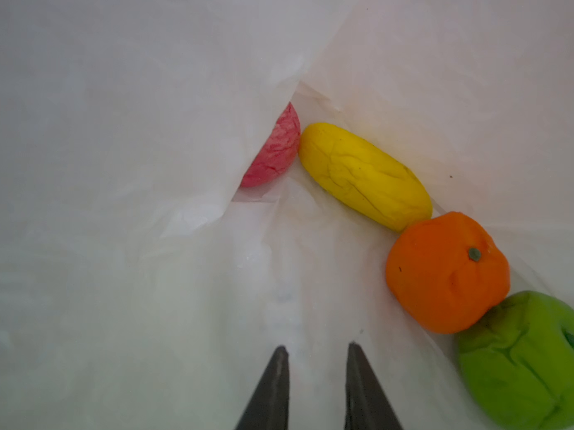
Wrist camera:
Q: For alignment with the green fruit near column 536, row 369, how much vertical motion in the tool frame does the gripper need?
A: down by 57 mm
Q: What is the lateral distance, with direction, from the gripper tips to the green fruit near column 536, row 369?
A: right by 122 mm
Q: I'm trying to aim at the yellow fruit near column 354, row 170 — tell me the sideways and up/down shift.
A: right by 32 mm, up by 8 mm
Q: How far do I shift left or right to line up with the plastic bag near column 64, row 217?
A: left by 165 mm
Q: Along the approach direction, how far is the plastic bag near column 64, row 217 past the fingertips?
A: 100 mm
